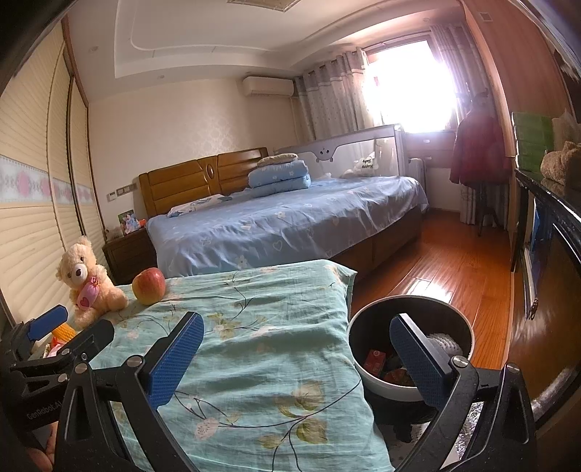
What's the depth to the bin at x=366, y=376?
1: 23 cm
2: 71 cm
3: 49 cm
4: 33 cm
1
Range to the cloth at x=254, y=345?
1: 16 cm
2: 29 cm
2
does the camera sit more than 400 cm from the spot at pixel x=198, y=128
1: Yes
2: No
2
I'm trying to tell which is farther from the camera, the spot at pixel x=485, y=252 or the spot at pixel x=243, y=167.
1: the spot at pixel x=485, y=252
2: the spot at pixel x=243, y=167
2
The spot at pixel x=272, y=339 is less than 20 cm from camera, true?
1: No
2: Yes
1
